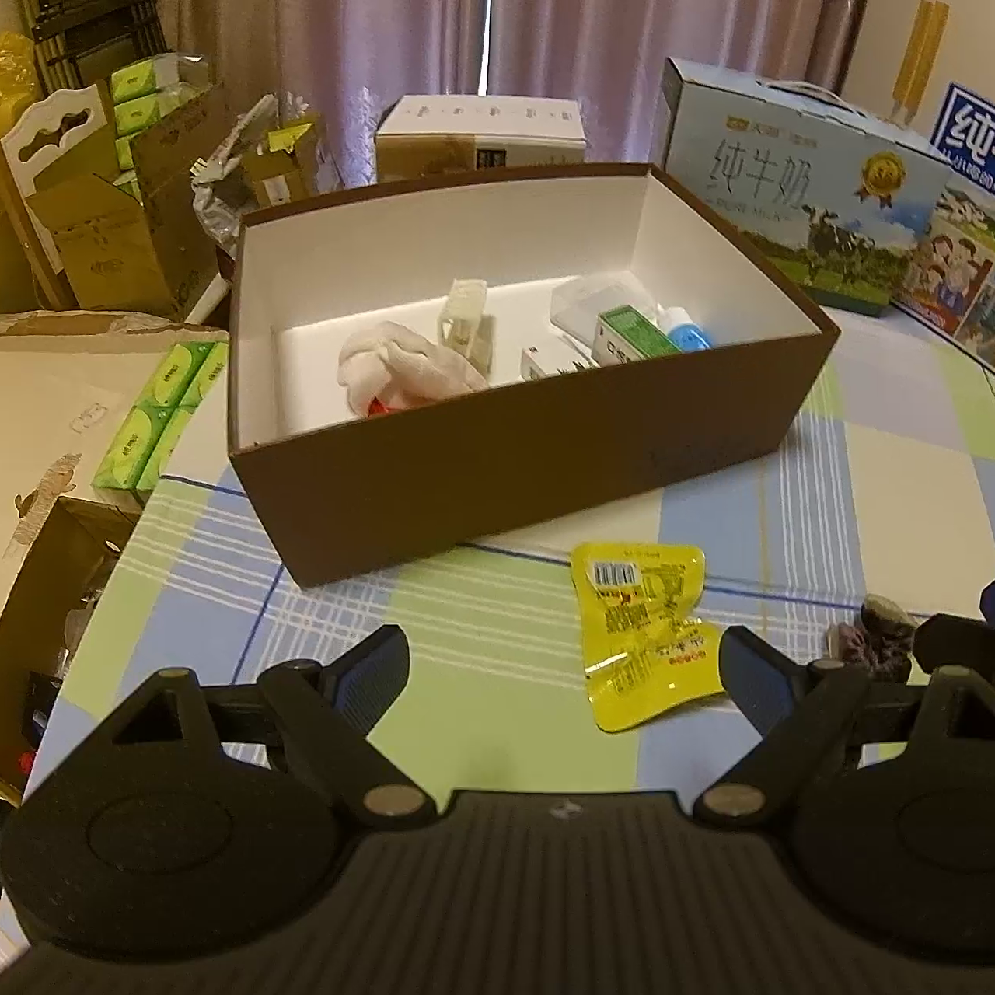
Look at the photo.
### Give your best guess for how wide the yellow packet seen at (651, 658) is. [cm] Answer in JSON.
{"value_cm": 7}

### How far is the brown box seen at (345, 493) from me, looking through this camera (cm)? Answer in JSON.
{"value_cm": 26}

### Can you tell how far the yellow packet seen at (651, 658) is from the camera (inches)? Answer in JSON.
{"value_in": 11}

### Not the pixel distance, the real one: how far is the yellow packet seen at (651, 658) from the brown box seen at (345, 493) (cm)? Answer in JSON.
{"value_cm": 17}

